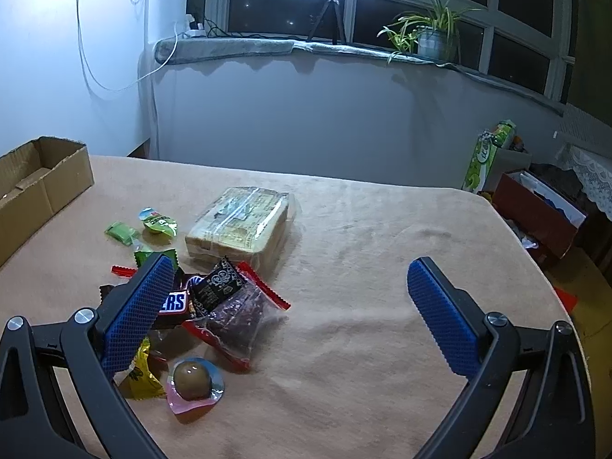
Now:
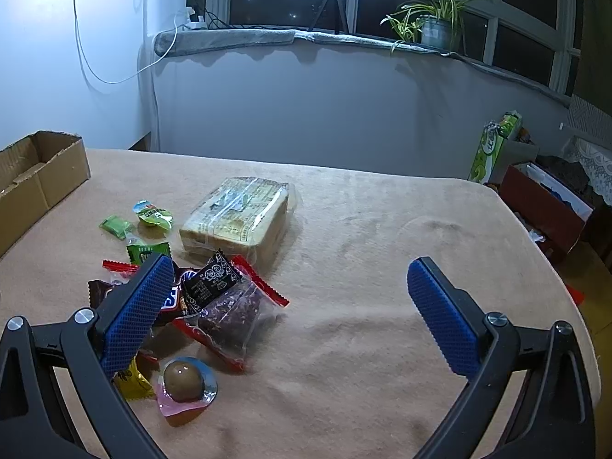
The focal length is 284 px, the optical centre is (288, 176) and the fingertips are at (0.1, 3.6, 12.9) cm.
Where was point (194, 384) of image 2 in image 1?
[202, 383]
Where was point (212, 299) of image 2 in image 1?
[218, 303]
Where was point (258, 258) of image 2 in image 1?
[261, 265]
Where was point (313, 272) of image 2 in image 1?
[311, 277]
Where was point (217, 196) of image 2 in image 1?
[220, 205]
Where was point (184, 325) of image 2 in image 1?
[194, 327]
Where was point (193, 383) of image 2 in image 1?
[202, 381]
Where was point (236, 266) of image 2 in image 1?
[241, 272]
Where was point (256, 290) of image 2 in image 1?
[260, 294]
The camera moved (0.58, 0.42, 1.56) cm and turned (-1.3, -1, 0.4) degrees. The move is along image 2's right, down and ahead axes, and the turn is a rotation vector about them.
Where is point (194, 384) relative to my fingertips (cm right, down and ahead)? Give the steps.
Match in image 1: (202, 383)
Lens distortion: too large to triangulate
Depth by eye ≈ 13.8 cm
Right of the camera ≈ -6.0 cm
Down from the camera ≈ 13.4 cm
From the fingertips = (right, down, depth) - fingertips = (-6.0, 13.4, 13.8) - (0.1, 3.6, 12.9) = (-6.1, 9.8, 0.9) cm
Between the fingers? no
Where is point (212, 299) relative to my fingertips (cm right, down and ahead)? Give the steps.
Match in image 1: (218, 303)
Lens distortion: too large to triangulate
Depth by eye ≈ 18.3 cm
Right of the camera ≈ -5.4 cm
Down from the camera ≈ 8.7 cm
From the fingertips = (right, down, depth) - fingertips = (-5.4, 8.7, 18.3) - (0.1, 3.6, 12.9) = (-5.5, 5.1, 5.4) cm
Between the fingers? no
